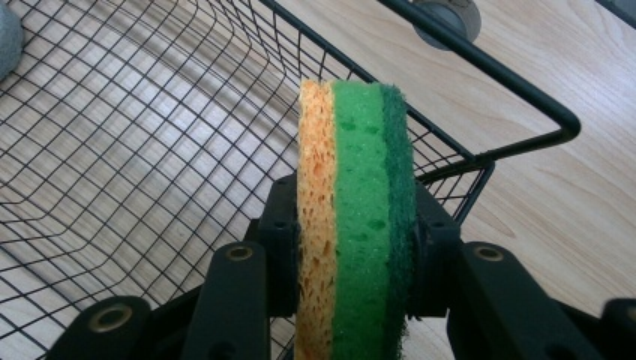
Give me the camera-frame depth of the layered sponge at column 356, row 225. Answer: 3.0 in
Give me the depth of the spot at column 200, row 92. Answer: 7.5 in
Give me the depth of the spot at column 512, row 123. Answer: 8.2 in
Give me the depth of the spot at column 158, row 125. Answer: 7.3 in
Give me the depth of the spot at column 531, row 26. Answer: 8.7 in
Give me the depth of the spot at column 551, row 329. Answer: 2.0 in
